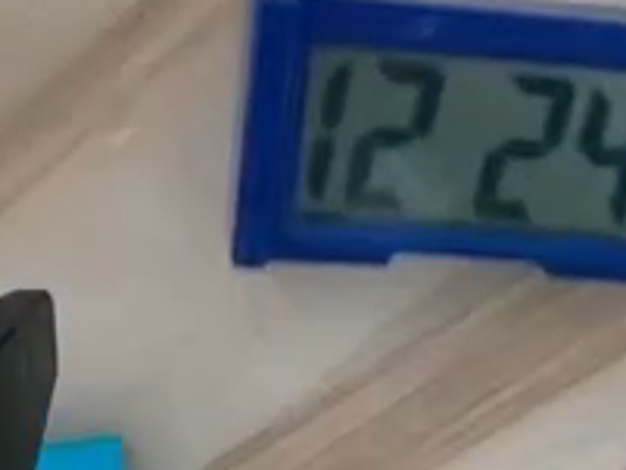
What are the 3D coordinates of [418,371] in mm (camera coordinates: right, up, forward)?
(15, -20, 149)

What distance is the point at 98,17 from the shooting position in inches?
4.99

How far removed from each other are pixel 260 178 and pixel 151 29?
0.025m

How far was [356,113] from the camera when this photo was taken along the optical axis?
0.123 metres

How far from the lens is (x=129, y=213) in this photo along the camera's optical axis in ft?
0.447

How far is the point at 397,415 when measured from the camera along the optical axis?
0.151 metres

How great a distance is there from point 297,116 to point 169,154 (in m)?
0.022

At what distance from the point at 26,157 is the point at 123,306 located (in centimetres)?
2.5

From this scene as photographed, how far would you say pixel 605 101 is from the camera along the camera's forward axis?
125 mm

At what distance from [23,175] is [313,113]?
4.1 centimetres

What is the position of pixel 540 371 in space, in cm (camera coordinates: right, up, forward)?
(3.3, -2.0, 15.2)

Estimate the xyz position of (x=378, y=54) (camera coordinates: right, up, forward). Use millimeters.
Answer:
(8, 22, 120)

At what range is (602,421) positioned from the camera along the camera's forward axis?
0.156 meters

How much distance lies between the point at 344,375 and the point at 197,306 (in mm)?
24

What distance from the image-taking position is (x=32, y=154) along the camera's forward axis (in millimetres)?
132

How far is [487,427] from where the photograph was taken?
15.4 cm

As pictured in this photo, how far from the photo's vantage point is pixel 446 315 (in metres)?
0.147
